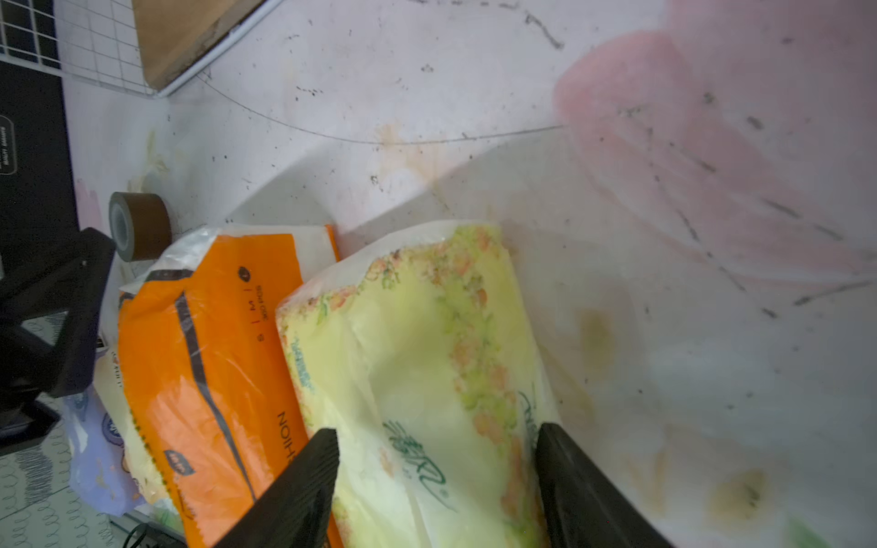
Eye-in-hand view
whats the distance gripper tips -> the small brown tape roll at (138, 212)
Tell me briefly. Roughly 0.312 meters.
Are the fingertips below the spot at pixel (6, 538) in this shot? No.
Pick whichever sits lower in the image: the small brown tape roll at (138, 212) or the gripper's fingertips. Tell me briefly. The gripper's fingertips are lower in the image.
